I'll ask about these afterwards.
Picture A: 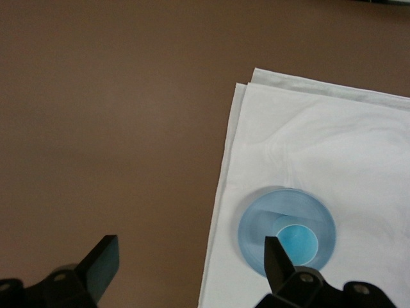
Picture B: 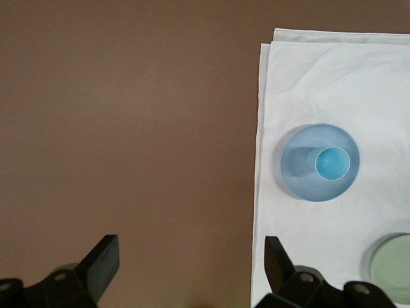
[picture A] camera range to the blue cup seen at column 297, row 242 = 49.1 centimetres
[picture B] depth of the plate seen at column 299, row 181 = 63.6 centimetres
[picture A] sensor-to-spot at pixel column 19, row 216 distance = 59.1 centimetres
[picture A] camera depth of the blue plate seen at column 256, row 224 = 52.2 centimetres
